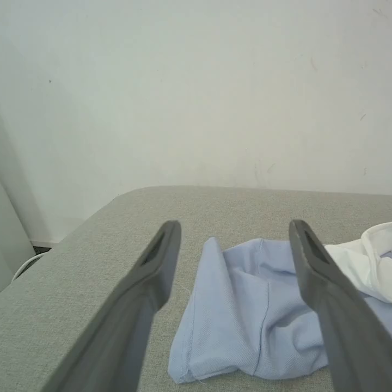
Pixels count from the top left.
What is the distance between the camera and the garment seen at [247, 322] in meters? Around 0.228 m
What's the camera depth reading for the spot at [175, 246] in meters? Around 0.095 m
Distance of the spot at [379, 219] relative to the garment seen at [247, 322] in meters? Around 0.272 m
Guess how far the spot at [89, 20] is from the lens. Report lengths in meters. Around 0.634 m
